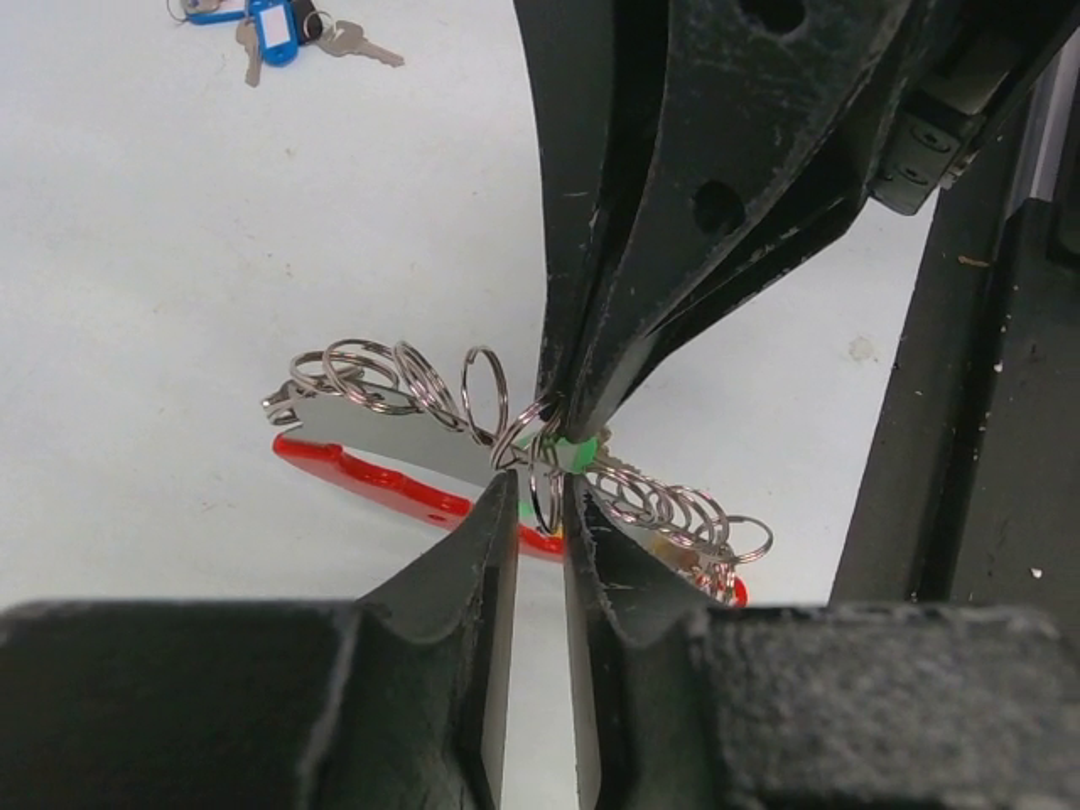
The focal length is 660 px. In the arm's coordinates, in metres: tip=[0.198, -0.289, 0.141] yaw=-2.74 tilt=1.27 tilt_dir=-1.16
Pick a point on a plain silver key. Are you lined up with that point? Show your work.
Plain silver key: at (245, 32)
Spot straight below the gripper: (555, 575)
Gap right in the image ≈ -0.176 m
Gap up in the image ≈ 0.309 m
Image right, in the arm's axes = (cos(yaw), sin(yaw)) = (cos(-2.74), sin(-2.74)) = (-0.920, -0.391)
Image up, in the arm's axes = (-sin(yaw), cos(yaw)) = (0.391, -0.920)
Move = gap right · image right + gap up · image up = -0.176 · (-0.920, -0.391) + 0.309 · (0.391, -0.920) = (0.283, -0.215) m
Target = tip + move = (0.198, -0.289) + (0.283, -0.215) = (0.481, -0.504) m
Distance to move = √(0.283² + (-0.215)²) = 0.355 m
Lined up (within 0.02 m)? 0.355 ≥ 0.02, so no
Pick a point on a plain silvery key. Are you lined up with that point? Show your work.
Plain silvery key: at (343, 41)
Spot straight below the gripper: (555, 575)
Gap right in the image ≈ -0.117 m
Gap up in the image ≈ 0.300 m
Image right, in the arm's axes = (cos(yaw), sin(yaw)) = (cos(-2.74), sin(-2.74)) = (-0.920, -0.391)
Image up, in the arm's axes = (-sin(yaw), cos(yaw)) = (0.391, -0.920)
Move = gap right · image right + gap up · image up = -0.117 · (-0.920, -0.391) + 0.300 · (0.391, -0.920) = (0.225, -0.230) m
Target = tip + move = (0.198, -0.289) + (0.225, -0.230) = (0.423, -0.519) m
Distance to move = √(0.225² + (-0.230)²) = 0.322 m
Lined up (within 0.02 m)? 0.322 ≥ 0.02, so no
